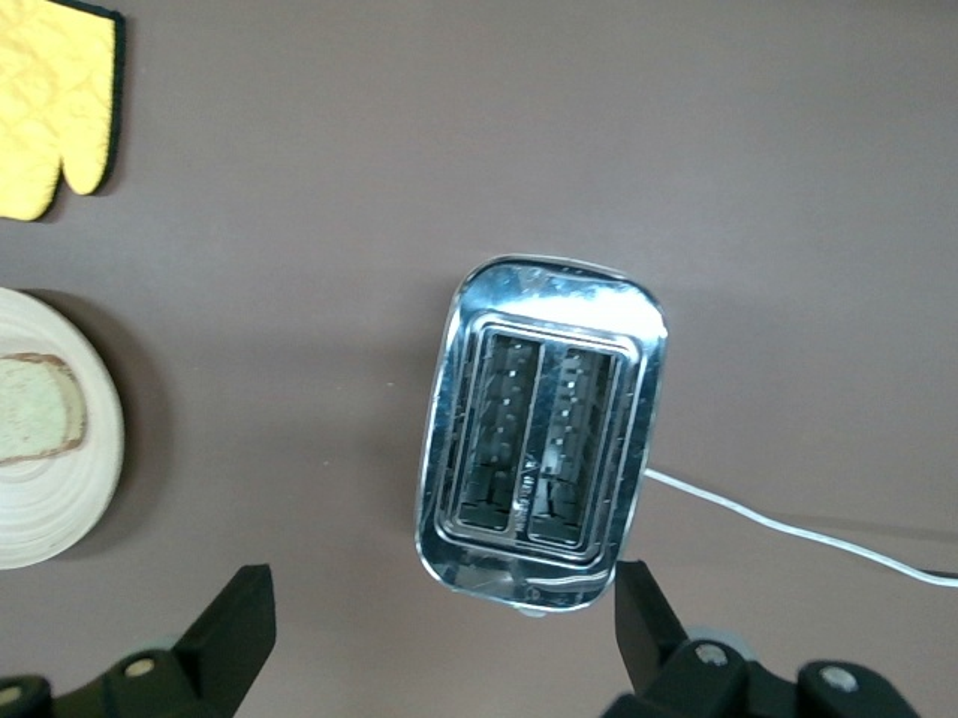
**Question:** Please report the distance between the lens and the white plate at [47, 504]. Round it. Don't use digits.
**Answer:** Sixty-two centimetres

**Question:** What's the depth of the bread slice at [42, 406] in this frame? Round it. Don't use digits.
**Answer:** Sixty-one centimetres

